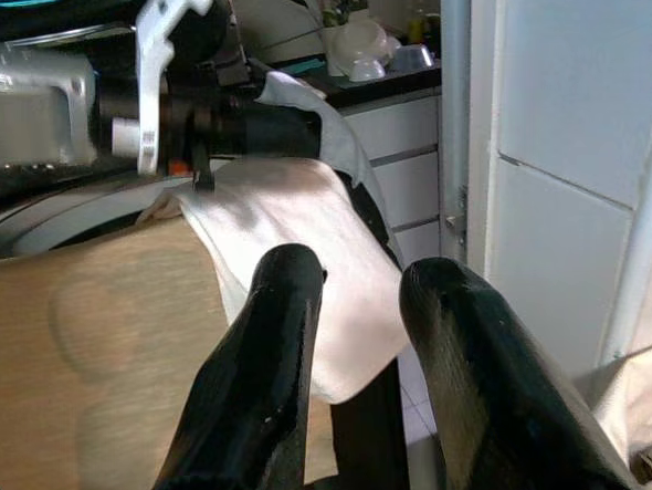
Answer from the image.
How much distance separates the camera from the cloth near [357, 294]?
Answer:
37.7 cm
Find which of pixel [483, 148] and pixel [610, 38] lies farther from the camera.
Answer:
Pixel [483, 148]
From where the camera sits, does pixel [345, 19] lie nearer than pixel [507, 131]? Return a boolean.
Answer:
False
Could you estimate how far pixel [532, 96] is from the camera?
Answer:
28.5 cm
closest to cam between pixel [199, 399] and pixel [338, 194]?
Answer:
Pixel [199, 399]
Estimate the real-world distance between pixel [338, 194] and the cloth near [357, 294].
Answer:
8.9 cm
